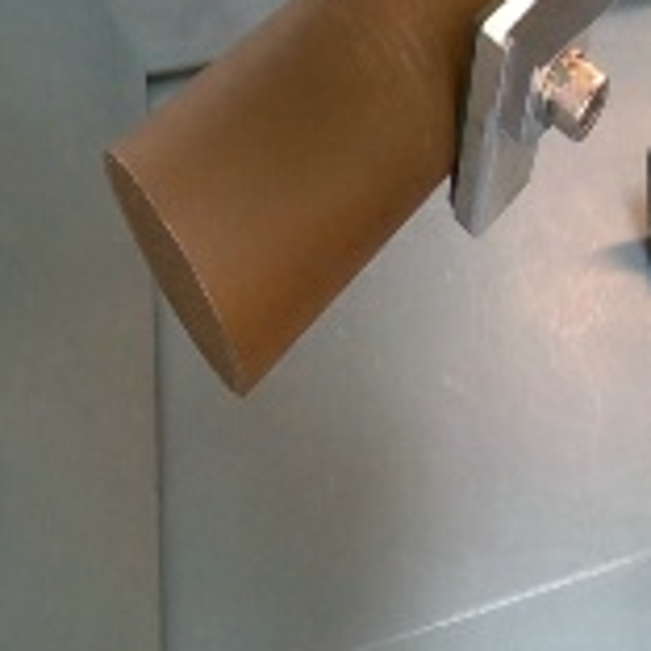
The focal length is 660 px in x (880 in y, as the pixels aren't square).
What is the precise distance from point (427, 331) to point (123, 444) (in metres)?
0.141

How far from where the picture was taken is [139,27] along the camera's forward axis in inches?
14.55

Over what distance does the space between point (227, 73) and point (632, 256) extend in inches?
10.59

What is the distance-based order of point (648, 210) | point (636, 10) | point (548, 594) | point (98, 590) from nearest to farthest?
point (98, 590)
point (548, 594)
point (648, 210)
point (636, 10)

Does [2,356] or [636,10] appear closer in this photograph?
[2,356]

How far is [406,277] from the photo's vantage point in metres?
0.325

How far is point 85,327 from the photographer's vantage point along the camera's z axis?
0.918 feet

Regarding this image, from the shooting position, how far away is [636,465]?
0.284 meters

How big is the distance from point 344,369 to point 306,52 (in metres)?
0.192

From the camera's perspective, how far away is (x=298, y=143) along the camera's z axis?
0.118 meters

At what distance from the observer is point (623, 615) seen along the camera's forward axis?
261 millimetres

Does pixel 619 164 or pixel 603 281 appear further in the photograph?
pixel 619 164

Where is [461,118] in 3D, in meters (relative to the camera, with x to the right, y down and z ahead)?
(0.028, -0.032, 0.133)

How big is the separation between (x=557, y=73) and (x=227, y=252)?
0.213 ft

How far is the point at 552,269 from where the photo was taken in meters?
0.325

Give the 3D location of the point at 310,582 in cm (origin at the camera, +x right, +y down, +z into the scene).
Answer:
(-0.5, 7.7, 27.1)

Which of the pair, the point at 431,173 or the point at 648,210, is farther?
the point at 648,210

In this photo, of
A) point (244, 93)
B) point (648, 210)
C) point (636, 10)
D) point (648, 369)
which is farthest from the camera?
point (636, 10)

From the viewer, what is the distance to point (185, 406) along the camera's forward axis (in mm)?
302

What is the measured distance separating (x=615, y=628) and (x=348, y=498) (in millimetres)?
113

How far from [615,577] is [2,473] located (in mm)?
234

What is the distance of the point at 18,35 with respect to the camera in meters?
0.306

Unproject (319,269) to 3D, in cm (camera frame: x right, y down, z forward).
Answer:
(-0.1, -0.8, 12.3)
